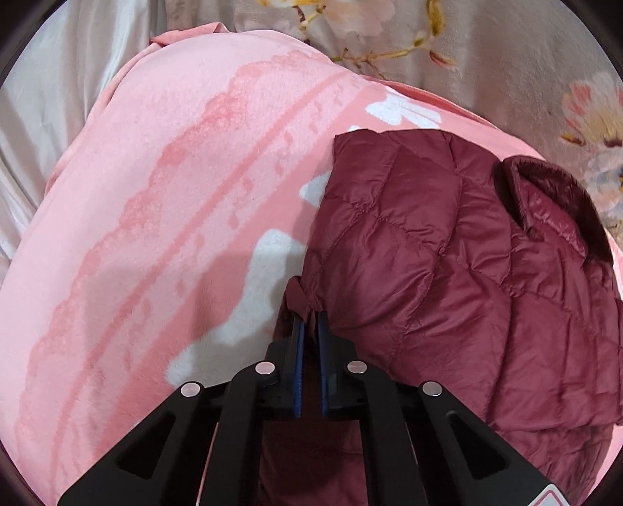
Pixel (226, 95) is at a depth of 176 millimeters.
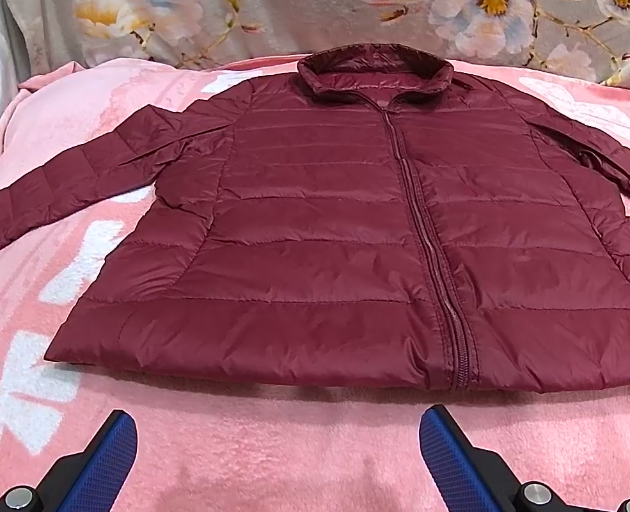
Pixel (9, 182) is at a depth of 445 millimeters.
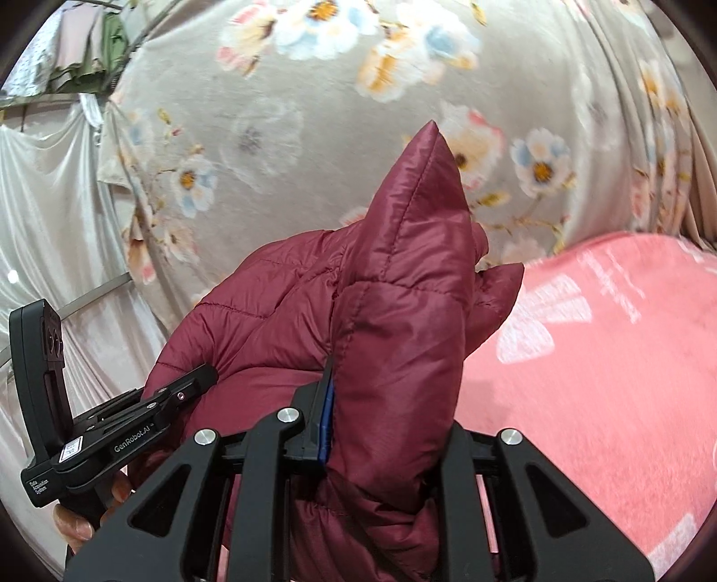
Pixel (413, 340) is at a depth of 71 millimeters.
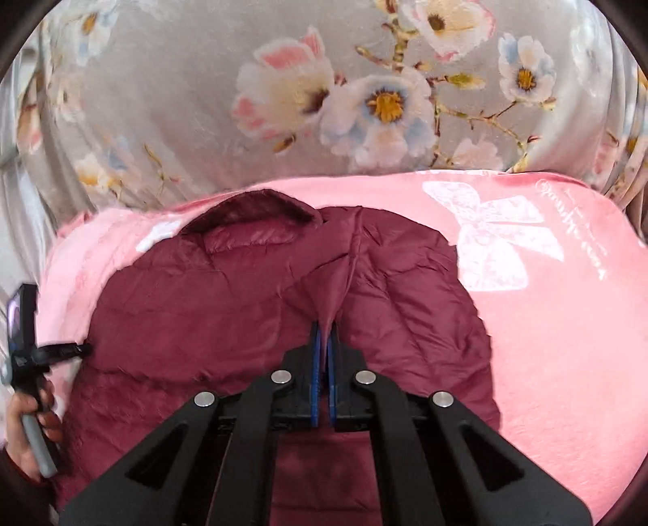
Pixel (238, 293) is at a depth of 274 millimeters.
